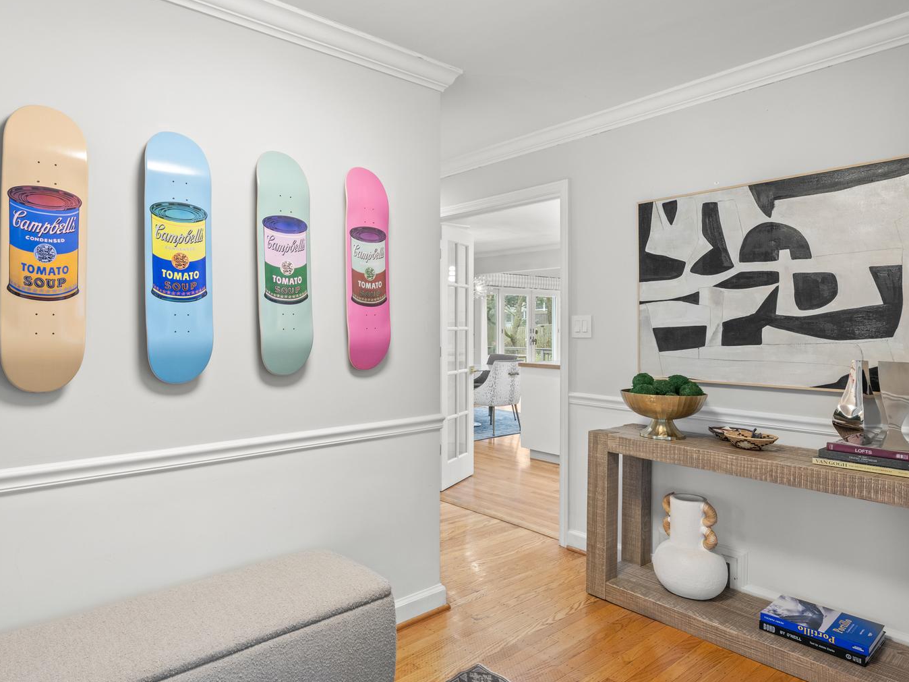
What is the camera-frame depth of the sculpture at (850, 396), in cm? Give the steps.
Edges: (859, 360), (847, 432)
Actual size across the view ~ 26.4 cm
Size in pixels = sqrt((859 - 847)**2 + (432 - 360)**2) = 73 px
Focal length ~ 580 px
Depth = focal length * actual size / size in pixels = 580 * 26.4 / 73 = 209.8 cm
